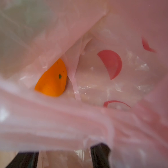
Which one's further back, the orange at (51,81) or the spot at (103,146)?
The orange at (51,81)
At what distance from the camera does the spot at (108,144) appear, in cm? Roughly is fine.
14 cm
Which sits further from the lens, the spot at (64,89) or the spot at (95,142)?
The spot at (64,89)
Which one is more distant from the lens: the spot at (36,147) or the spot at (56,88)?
The spot at (56,88)
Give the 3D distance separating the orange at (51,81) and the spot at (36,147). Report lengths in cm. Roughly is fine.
9 cm
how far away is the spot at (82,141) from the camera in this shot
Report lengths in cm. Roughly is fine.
15 cm
